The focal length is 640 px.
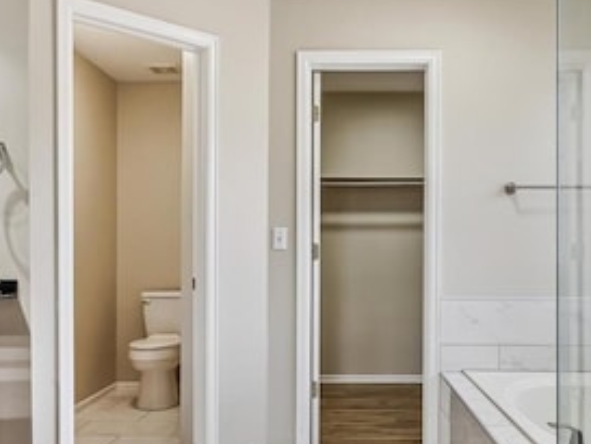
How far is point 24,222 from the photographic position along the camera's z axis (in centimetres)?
251

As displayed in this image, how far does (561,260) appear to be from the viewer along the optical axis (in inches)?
69.3

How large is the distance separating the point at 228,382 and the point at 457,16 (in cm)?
216

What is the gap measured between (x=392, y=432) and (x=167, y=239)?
2261 millimetres

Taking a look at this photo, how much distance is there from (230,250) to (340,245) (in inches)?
90.6

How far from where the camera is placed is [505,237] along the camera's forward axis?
10.5ft

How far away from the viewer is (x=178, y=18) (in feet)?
9.85

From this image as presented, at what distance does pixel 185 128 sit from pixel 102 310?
1.93m

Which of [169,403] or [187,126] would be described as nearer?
[187,126]

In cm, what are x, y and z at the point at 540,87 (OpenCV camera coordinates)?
(125, -67, 322)

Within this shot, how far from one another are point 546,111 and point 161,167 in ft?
9.47

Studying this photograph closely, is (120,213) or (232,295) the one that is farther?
(120,213)

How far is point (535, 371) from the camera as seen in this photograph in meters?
3.08

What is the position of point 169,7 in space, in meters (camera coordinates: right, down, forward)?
(-0.55, -0.94, 2.98)

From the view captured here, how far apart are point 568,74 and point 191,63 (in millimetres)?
1927

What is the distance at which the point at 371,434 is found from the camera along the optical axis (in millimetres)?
3671

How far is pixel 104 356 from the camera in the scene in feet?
15.2

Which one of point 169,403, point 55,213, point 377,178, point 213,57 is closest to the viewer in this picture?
point 55,213

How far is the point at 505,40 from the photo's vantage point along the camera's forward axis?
10.7 feet

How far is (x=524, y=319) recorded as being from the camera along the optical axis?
3.13 m

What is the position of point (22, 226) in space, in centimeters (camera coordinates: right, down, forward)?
(-103, 3, 251)

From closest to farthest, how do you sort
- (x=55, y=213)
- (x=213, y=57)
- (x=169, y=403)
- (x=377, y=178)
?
1. (x=55, y=213)
2. (x=213, y=57)
3. (x=169, y=403)
4. (x=377, y=178)

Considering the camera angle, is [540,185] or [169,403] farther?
[169,403]
